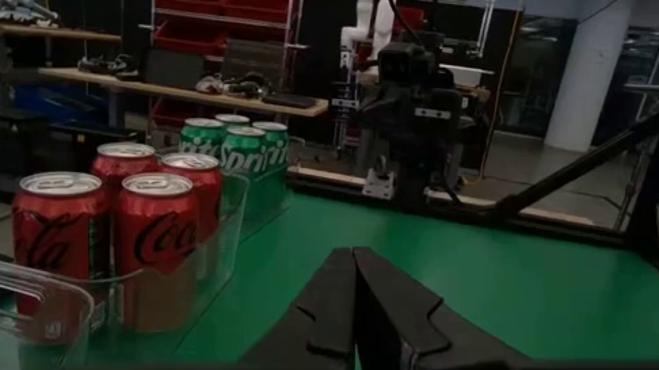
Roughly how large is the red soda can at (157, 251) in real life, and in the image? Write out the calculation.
Real span ~ 12.9 cm
Edge pixels: (157, 174), (157, 331)
Span in the image = 331 - 174 = 157 px
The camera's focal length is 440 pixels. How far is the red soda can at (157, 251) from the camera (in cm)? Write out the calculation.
Distance = focal length * real span / span in the image = 440 * 12.9 / 157 = 36.2 cm
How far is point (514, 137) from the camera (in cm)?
478.7
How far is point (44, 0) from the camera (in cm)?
394.4
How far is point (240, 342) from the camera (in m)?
0.38
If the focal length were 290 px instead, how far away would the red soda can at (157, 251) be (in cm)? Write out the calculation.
Distance = focal length * real span / span in the image = 290 * 12.9 / 157 = 23.8 cm
